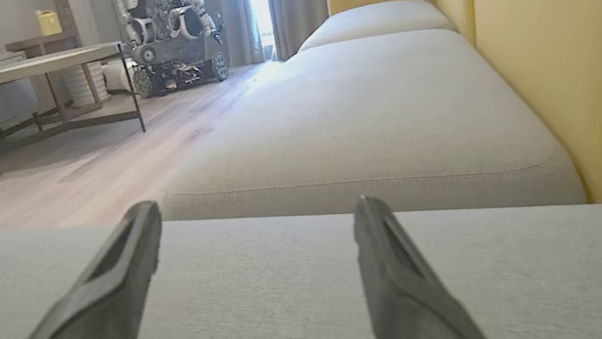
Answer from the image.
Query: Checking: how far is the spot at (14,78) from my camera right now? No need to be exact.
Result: 1.96 metres
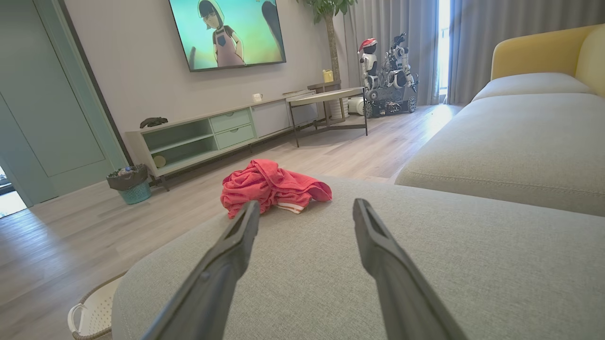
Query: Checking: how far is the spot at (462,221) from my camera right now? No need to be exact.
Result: 0.31 metres
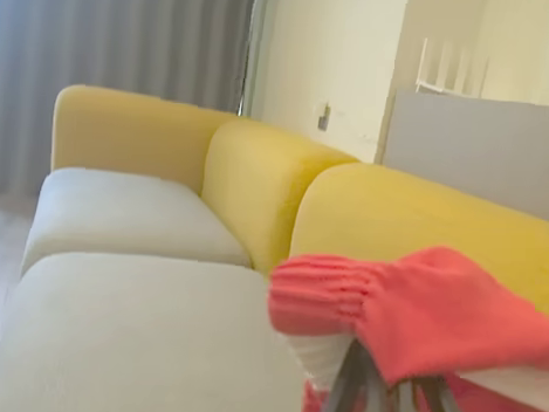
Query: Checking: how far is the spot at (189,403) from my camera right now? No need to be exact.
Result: 0.77 metres
